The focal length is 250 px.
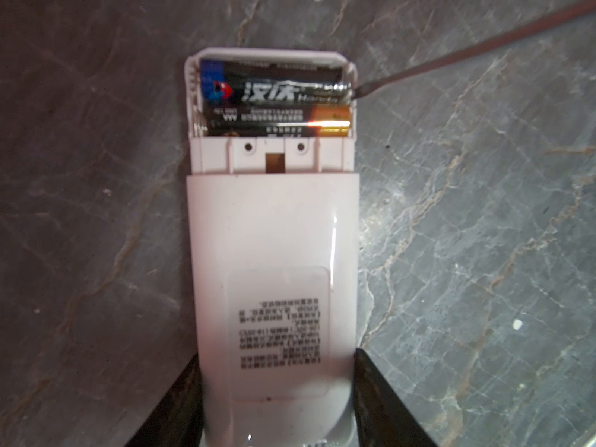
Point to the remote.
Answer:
[271,239]

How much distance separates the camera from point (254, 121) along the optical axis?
7.4cm

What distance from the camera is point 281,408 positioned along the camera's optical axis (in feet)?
0.270

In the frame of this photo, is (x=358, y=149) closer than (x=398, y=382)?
Yes

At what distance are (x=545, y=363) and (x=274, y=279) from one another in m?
0.140

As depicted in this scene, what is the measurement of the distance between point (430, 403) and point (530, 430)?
0.193ft

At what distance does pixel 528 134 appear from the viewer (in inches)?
4.19

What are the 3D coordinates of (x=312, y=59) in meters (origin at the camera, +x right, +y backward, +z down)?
(0.004, -0.080, -0.048)

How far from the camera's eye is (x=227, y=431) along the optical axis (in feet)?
0.262

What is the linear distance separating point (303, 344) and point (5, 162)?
10.9cm

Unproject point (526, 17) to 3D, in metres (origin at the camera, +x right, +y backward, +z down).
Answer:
(0.082, -0.098, -0.070)

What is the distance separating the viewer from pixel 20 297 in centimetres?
7.9

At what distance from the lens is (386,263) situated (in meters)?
0.104

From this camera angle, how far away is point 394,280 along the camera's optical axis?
106 mm

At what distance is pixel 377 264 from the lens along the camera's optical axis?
0.103 m

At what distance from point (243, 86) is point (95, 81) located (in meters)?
0.048

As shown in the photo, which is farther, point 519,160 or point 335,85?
point 519,160
